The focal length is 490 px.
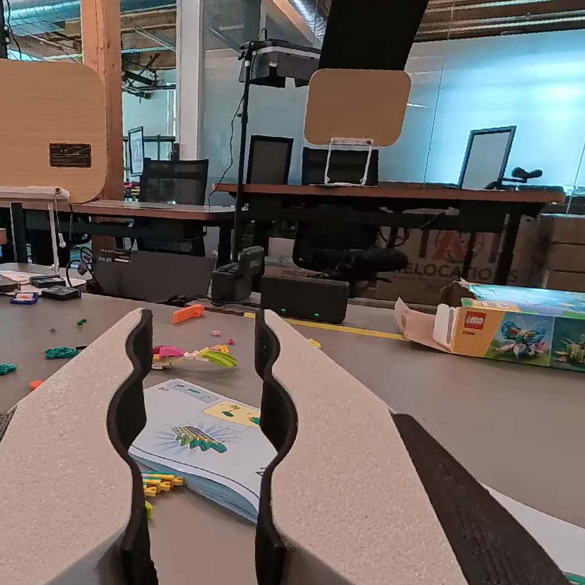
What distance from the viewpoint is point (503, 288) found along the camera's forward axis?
0.73 m

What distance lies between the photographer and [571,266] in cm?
388.3

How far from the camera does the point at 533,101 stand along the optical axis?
12.520ft

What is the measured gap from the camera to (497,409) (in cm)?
48.0

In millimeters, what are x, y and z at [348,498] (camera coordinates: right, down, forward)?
(8, 32, 76)

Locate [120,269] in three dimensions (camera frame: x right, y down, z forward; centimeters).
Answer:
(-33.8, -3.9, 92.6)

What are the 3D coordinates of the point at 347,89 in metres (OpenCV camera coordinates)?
(0.159, -0.663, 1.846)

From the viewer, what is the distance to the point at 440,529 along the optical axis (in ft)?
0.24

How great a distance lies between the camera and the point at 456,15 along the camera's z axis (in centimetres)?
408.0

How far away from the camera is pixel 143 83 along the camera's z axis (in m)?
4.83

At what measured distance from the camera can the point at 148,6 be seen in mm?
4471

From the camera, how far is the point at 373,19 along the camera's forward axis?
1.71m
